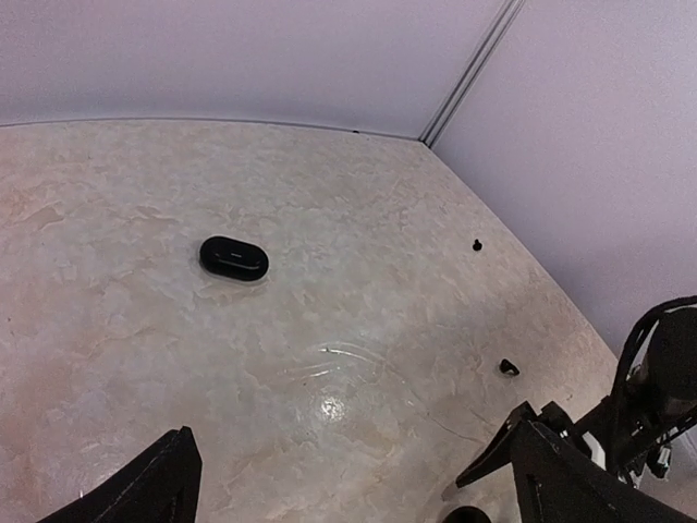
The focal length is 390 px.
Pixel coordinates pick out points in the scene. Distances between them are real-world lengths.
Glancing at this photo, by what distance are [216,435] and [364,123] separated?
70.4 cm

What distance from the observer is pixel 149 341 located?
0.270m

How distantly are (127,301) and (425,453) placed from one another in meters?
0.288

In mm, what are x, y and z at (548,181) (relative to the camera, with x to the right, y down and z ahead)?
(429, -175, 744)

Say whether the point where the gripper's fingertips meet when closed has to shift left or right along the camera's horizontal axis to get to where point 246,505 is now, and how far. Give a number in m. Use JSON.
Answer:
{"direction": "left", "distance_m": 0.071}

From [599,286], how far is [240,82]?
78.7cm

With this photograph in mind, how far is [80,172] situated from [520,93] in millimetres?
844

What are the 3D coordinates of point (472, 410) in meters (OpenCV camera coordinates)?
(0.127, 0.154, 0.366)

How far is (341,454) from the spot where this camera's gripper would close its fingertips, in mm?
208

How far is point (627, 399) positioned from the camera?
0.214 meters

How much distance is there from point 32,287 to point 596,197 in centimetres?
89.1

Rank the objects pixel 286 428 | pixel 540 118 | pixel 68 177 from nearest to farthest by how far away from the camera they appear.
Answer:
pixel 286 428, pixel 68 177, pixel 540 118

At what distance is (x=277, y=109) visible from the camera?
644mm

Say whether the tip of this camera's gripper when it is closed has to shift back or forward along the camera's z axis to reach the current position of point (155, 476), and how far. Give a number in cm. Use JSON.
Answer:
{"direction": "back", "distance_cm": 2.1}

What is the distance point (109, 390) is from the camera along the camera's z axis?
0.748 ft

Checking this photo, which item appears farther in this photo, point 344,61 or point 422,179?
point 422,179

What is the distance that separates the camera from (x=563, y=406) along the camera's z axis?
1.420 feet

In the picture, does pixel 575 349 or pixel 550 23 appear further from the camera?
pixel 550 23

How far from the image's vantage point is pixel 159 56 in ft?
1.462

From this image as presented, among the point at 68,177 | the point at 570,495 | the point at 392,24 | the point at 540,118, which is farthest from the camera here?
the point at 540,118

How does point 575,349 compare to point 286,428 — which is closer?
point 286,428

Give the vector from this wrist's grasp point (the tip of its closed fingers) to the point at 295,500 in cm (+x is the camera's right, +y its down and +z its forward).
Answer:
(-3.9, 11.8, 14.1)

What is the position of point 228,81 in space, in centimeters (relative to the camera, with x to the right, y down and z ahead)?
(-19.3, -28.8, 54.6)

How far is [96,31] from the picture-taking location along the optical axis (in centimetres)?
36.1

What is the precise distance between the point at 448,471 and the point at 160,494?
293mm

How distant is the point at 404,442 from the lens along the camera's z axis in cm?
30.8

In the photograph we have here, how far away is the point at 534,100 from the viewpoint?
73.2cm
